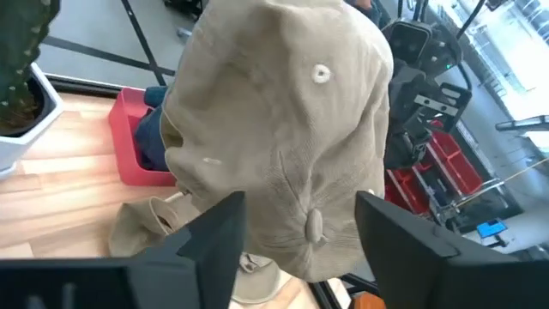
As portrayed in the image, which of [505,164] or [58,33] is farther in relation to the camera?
[505,164]

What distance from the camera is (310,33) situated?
0.121 meters

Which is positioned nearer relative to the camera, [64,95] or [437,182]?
[64,95]

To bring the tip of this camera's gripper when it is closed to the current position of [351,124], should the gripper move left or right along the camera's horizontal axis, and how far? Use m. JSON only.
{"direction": "right", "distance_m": 0.027}

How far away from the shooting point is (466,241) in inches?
2.60

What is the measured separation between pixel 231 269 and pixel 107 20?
2617 mm

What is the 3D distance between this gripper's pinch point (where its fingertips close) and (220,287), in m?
0.046

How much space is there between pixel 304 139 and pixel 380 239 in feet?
0.201

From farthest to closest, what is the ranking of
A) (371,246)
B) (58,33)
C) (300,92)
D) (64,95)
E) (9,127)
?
1. (58,33)
2. (64,95)
3. (9,127)
4. (300,92)
5. (371,246)

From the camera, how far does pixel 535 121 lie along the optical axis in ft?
11.615

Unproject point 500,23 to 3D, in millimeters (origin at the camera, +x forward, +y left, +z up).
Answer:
(3636, -2959, 1765)

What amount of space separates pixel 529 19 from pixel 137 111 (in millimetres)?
4563

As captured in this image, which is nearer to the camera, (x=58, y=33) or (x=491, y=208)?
(x=58, y=33)

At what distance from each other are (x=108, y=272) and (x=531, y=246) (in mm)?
5041

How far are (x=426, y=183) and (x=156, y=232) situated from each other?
4.571m

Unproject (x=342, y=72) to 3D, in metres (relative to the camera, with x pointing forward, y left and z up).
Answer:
(0.129, -0.031, 0.039)

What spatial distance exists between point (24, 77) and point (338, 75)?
31.0 centimetres

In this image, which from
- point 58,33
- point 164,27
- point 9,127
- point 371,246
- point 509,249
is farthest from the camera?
point 509,249

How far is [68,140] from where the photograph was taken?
1.531 ft

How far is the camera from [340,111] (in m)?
0.133

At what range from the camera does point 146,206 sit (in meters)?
0.430

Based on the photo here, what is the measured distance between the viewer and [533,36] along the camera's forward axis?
330.8 cm

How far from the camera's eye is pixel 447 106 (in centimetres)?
32.9

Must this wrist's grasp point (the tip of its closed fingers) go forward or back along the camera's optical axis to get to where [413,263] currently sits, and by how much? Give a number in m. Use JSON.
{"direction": "back", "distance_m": 0.041}

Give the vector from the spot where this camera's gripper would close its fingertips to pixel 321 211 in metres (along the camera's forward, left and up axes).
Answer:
(0.040, -0.014, -0.010)

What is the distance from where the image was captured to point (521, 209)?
3748 mm

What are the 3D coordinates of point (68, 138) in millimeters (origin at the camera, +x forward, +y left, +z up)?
(468, 356, 31)
